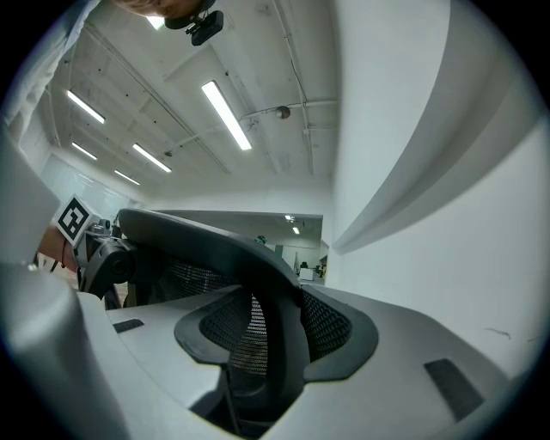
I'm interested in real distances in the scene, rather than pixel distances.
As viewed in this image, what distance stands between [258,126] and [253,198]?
167.9cm

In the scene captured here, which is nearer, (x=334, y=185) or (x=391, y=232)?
(x=391, y=232)

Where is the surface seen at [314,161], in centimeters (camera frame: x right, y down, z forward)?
(80.9, -124.6, 251.0)

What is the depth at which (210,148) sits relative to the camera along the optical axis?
9.176 ft

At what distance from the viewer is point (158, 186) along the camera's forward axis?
5.21 metres

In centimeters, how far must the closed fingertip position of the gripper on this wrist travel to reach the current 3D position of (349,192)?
124.3

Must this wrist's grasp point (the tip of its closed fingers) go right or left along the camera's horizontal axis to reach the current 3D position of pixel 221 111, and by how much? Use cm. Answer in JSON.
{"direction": "left", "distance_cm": 74.2}

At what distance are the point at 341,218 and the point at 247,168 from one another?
296.8cm

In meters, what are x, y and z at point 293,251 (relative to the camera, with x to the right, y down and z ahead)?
(0.853, 1.484, 6.296)

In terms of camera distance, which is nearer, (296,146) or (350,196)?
(350,196)

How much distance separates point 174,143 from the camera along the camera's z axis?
2677mm

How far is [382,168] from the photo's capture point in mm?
441

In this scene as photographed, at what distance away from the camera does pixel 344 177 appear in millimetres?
1325

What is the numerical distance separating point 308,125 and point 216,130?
6.180 feet

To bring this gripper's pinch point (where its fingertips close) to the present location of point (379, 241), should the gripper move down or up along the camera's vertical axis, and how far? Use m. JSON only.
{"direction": "down", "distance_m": 0.076}

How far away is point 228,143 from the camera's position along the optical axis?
263.7cm

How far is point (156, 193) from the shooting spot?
5.04m

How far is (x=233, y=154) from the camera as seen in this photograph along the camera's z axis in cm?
296.6

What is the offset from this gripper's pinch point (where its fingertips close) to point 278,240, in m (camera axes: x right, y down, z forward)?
(0.133, 0.851, 6.089)

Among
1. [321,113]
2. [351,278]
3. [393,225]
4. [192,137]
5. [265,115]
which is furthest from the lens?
[192,137]

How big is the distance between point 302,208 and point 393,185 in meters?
2.34

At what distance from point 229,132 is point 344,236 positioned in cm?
285.9

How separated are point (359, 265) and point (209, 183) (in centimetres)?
446.3

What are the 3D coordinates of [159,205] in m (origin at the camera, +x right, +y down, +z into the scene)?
(-5.226, -0.704, 4.613)

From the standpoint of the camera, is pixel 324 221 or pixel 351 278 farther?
pixel 324 221

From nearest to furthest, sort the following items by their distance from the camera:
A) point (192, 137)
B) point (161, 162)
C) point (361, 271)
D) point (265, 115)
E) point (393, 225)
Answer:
point (393, 225), point (361, 271), point (265, 115), point (192, 137), point (161, 162)

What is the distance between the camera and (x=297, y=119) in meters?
1.79
